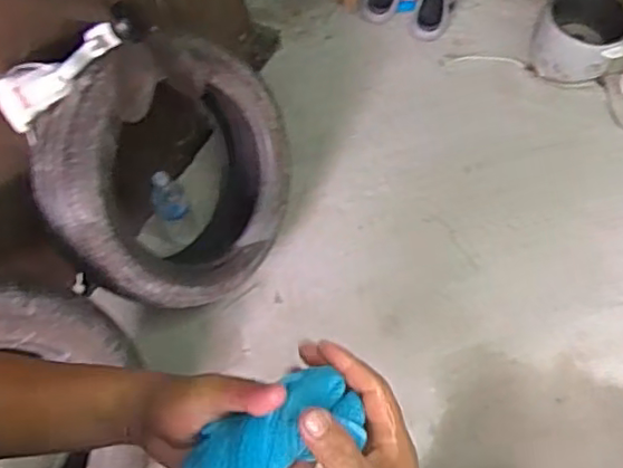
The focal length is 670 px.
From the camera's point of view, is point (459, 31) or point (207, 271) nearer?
point (207, 271)

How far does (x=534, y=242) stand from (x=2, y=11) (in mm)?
1319

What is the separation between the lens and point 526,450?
1.457 meters

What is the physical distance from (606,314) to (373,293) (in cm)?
56.4

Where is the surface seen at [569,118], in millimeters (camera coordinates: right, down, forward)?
(746, -332, 1946)

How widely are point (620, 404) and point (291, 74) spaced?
124.1 centimetres

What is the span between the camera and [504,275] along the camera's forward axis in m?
1.680

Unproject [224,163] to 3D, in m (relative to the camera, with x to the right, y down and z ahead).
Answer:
(-0.236, -0.192, 1.844)

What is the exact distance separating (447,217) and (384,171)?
212 mm

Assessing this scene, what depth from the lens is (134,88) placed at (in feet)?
4.222

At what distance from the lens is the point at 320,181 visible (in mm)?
1827

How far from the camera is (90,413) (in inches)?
19.10

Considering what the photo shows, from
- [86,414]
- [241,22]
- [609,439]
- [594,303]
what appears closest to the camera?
[86,414]

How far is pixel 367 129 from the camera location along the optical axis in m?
1.912

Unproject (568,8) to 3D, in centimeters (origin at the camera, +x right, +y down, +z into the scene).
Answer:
(79.9, -70.0, 209.4)

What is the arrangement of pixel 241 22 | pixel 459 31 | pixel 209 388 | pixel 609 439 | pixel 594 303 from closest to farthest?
pixel 209 388, pixel 609 439, pixel 594 303, pixel 241 22, pixel 459 31

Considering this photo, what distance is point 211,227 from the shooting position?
5.703 ft

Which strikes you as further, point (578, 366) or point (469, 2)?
point (469, 2)

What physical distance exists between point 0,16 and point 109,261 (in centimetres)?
47.6

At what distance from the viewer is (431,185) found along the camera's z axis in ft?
5.955

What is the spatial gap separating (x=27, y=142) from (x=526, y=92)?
1.385 metres

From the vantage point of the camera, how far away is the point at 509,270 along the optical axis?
1.687 meters
